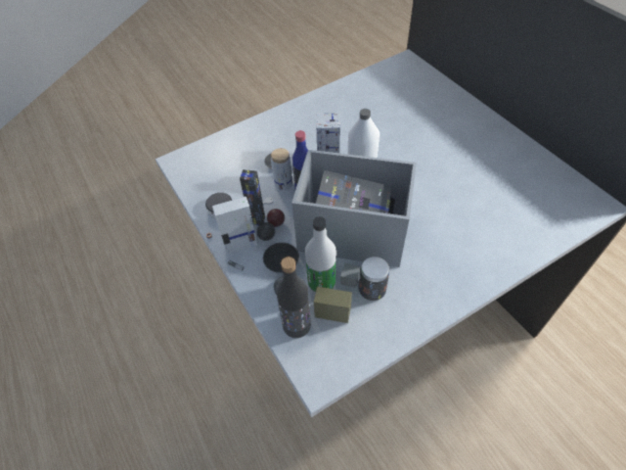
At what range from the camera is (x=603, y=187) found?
1.523 metres

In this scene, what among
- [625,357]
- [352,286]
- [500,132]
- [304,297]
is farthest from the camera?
[625,357]

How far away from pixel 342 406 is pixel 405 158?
1065 millimetres

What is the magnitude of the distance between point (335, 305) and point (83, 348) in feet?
5.067

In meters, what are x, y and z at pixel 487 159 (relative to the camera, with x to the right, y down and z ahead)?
(0.576, -0.251, 1.627)

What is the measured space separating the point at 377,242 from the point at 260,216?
366 millimetres

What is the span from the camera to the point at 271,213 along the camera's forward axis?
4.752ft

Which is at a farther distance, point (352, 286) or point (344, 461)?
point (344, 461)

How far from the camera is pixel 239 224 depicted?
1347 millimetres

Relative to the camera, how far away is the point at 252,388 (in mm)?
2086

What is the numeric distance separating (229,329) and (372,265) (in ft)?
3.907

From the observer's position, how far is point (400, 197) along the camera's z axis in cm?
143.6

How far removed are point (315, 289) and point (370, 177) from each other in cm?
36.3

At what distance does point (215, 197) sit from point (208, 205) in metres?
0.036

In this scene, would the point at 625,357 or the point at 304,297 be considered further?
the point at 625,357

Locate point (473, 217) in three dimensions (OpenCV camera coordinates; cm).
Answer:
(48.5, -5.2, 148.3)

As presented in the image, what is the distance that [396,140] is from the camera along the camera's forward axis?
169.5 centimetres

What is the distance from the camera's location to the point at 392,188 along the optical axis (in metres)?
1.413

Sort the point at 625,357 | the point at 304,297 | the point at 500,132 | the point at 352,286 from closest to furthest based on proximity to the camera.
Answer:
1. the point at 304,297
2. the point at 352,286
3. the point at 500,132
4. the point at 625,357

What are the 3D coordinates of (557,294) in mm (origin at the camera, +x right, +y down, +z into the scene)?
(949, 230, 1925)

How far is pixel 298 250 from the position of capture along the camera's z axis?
142.4cm

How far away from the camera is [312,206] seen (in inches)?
49.09
